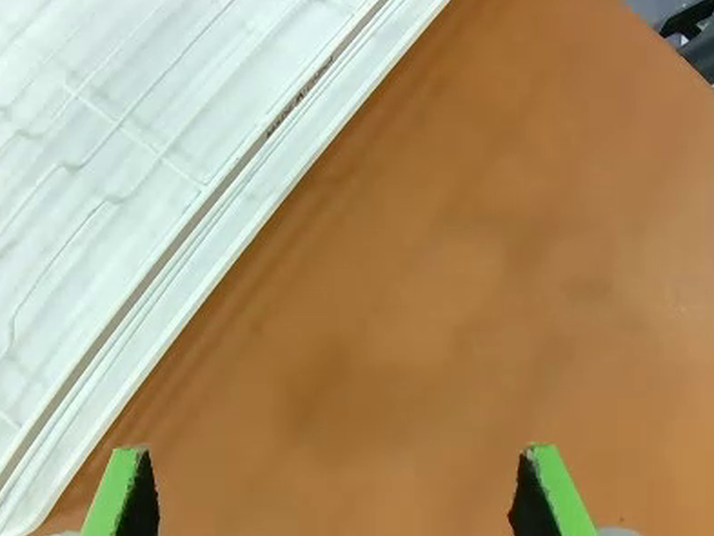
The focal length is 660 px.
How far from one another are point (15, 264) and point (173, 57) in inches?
5.01

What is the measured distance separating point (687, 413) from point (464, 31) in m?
0.25

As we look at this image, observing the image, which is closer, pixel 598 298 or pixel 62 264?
pixel 62 264

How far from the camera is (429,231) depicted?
0.33m

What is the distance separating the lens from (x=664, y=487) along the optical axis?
0.33m

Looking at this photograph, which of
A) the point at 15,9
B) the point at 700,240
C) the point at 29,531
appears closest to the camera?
the point at 29,531

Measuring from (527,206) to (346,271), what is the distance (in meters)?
0.10

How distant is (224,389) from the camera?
11.63 inches

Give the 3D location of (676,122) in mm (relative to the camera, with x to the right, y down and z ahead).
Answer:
(194, -90, 367)

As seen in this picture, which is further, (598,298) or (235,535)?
(598,298)

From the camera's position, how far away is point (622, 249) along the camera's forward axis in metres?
0.35

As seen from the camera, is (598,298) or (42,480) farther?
(598,298)

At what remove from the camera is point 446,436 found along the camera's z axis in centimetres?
31.2

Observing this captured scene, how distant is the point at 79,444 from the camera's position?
0.27 meters

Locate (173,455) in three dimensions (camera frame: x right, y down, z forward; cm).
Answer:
(-8.3, 8.5, 28.6)

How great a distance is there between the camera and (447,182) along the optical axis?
33.1 cm

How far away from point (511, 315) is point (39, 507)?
0.25 meters

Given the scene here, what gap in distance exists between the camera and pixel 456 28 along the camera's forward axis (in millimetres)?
346

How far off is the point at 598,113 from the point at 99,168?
269 mm

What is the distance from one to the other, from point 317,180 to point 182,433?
13.4 cm

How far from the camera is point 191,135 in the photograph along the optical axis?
1.014ft

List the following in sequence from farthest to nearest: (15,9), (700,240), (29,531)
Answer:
(700,240)
(15,9)
(29,531)

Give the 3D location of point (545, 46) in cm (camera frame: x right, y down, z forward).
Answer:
(10.7, -12.7, 35.6)
